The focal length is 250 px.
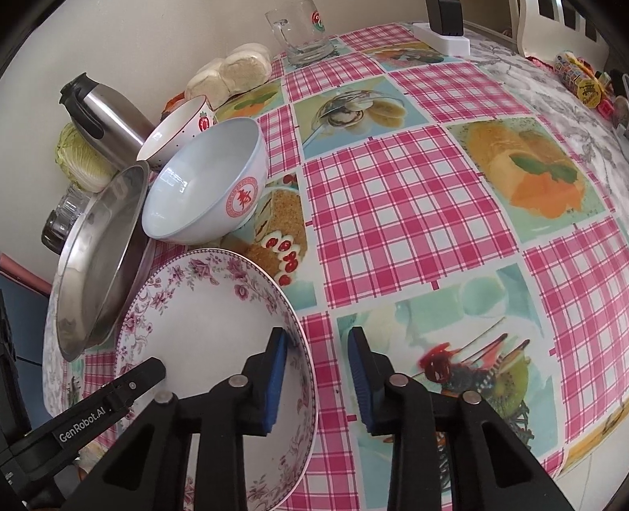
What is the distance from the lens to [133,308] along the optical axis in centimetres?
15.9

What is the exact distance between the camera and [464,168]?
0.145m

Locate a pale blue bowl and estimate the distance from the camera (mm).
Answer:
[206, 179], 194 mm

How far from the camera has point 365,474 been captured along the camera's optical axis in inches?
3.48

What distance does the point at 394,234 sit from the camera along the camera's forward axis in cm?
14.3

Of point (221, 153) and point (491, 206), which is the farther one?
point (221, 153)

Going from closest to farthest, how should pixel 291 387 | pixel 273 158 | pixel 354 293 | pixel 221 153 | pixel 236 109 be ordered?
pixel 291 387 < pixel 354 293 < pixel 221 153 < pixel 273 158 < pixel 236 109

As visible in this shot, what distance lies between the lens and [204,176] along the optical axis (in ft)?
0.645

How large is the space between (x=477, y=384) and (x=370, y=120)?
216mm

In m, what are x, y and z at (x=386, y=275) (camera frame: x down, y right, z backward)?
(0.011, 0.041, -0.134)

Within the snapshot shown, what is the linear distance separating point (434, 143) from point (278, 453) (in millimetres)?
231

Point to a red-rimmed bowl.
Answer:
[174, 135]

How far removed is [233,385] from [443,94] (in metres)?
0.284

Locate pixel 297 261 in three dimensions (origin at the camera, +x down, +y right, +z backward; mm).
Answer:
(4, -11, -158)

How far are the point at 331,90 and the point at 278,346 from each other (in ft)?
0.901

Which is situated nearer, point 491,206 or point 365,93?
point 491,206

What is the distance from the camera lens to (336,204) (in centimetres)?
16.8

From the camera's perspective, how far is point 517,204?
12.0cm

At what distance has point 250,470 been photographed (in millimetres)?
98
